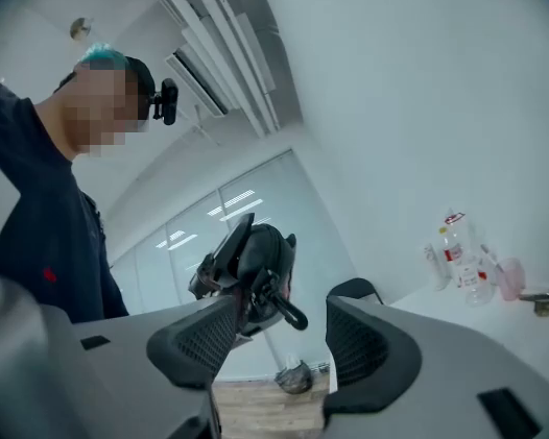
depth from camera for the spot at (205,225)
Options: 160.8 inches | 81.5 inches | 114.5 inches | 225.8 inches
81.5 inches
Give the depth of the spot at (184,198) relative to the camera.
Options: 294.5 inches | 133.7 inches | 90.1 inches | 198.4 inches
90.1 inches
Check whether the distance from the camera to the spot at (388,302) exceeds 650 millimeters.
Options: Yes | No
Yes
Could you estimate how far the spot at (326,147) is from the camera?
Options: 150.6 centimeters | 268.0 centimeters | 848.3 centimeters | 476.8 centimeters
150.6 centimeters
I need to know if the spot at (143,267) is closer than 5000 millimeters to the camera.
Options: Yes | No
Yes
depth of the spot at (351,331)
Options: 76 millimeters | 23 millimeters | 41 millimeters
76 millimeters
